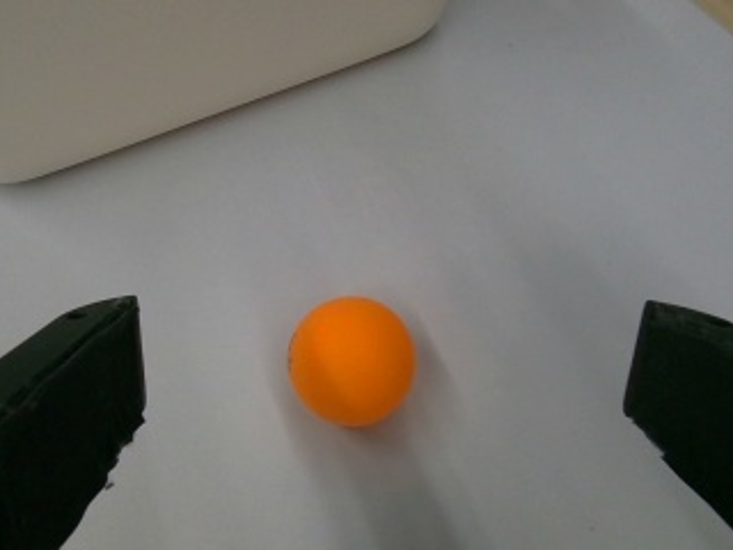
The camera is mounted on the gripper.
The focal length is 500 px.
Where along the depth axis is the surface at (255, 53), counting from the camera, in cm? A rough figure will do.
Answer: It's 20 centimetres away.
So how far is the surface at (406, 202) from the bin at (134, 69), in cm? A rough figure will do.
Answer: ~12 centimetres
I'm trying to tell which is farther from the camera, the surface at (216, 299) or the small orange ball at (349, 358).
Answer: The surface at (216, 299) is further away.
What is the distance between the camera and the surface at (633, 443), in cm? A rough figure will do.
Answer: It's 17 centimetres away.
is the camera less than 40 centimetres away from the bin at (134, 69)
(Y/N)
Answer: Y.
So how far away from us is the surface at (200, 56) in this picture, in cm? A rough figure will do.
Answer: Around 19 centimetres.
How far away does the surface at (257, 30) sit from the point where this was shot, in cm? A rough figure will do.
Answer: 19 centimetres from the camera.
If you stretched a string from the small orange ball at (349, 358) straight to the surface at (257, 30), how long would it be, in cm? A rough figure will do.
Answer: It's about 14 centimetres.
